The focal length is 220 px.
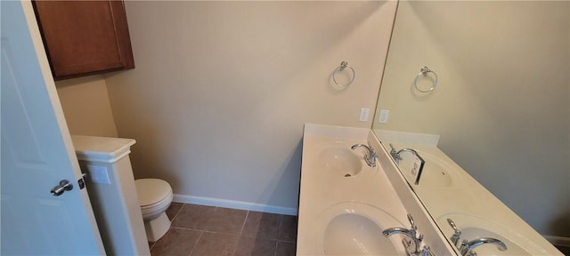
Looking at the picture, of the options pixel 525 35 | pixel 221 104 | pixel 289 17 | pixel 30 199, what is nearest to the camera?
pixel 525 35

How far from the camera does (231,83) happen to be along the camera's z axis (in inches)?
69.1

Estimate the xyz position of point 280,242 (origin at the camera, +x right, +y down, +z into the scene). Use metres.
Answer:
(-0.03, 0.94, 1.83)

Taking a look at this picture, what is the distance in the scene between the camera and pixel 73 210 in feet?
3.51

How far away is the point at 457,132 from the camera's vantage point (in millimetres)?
995

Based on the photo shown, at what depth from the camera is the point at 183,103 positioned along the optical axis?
6.11 feet

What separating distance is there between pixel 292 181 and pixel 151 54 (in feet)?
5.14

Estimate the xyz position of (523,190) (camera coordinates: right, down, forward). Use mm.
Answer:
(738, 195, 691)

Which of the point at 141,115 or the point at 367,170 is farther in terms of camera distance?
the point at 141,115

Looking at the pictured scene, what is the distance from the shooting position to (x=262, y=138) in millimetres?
1906

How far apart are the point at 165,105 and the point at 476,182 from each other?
6.76ft

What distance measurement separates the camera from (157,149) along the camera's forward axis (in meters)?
2.06

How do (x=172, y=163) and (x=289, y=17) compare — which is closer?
(x=289, y=17)

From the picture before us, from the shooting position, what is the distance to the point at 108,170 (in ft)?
3.66

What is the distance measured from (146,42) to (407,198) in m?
2.04

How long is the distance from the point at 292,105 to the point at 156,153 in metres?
1.36

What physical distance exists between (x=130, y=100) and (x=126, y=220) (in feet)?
3.62

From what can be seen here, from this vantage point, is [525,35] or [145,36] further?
[145,36]

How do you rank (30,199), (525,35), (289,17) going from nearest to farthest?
(525,35), (30,199), (289,17)

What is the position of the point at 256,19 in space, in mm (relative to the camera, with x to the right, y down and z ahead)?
(-204, -770, 1574)

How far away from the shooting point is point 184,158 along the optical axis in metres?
2.06

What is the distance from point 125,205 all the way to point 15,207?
0.49m

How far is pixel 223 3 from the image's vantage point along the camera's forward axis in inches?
61.5
